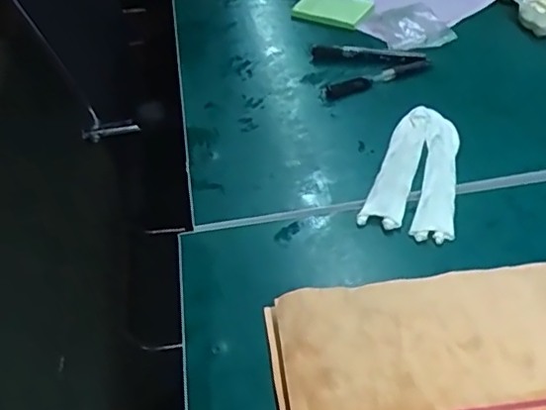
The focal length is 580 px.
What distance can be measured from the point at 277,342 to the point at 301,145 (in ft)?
0.784

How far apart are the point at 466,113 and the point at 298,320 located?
32.3 centimetres

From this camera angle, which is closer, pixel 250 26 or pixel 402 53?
pixel 402 53

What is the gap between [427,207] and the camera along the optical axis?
52.3 centimetres

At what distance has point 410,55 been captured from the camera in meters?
0.694

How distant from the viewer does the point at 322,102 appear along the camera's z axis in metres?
0.658

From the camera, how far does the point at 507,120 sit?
62.0 centimetres

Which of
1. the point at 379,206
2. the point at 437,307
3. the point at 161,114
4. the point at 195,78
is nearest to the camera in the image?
the point at 437,307

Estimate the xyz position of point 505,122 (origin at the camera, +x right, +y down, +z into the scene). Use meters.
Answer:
(0.246, -0.087, 0.617)

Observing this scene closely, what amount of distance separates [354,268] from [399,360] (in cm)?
9.9

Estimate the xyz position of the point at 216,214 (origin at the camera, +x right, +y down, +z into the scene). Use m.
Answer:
(-0.052, 0.009, 0.536)

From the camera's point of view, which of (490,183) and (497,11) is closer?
(490,183)

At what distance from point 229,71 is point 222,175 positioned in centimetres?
19.2

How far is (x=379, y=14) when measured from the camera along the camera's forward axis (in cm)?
80.0

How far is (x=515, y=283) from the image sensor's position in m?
0.446

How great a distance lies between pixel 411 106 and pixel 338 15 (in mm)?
233

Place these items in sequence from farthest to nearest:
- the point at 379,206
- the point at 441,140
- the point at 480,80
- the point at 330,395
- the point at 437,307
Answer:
1. the point at 480,80
2. the point at 441,140
3. the point at 379,206
4. the point at 437,307
5. the point at 330,395

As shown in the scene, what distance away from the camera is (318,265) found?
1.593ft

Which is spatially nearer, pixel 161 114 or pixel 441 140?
pixel 441 140

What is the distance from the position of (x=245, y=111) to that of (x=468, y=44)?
11.55 inches

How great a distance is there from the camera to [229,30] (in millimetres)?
798

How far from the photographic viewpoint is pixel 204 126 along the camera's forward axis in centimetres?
62.7

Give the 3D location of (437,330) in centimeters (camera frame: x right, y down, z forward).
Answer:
(11.8, 9.0, 42.0)
